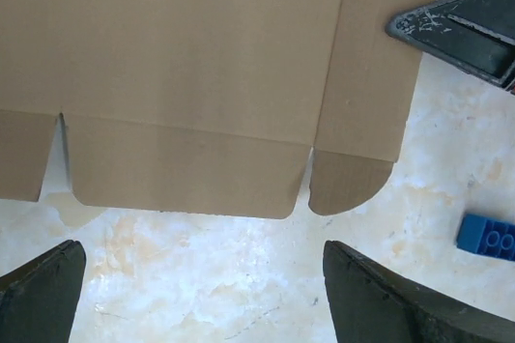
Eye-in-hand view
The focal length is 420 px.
To be placed on the paper box near (x=172, y=63), does the blue block near (x=498, y=238) have to go down or up in the frame?
Options: up | down
up
hey, is the gripper to the right of the blue block near (x=498, y=238) right now?
Options: No | Yes
No
With the gripper not moving, is it right or left that the paper box near (x=172, y=63) must go in the image to align with it?
Options: right | left
right
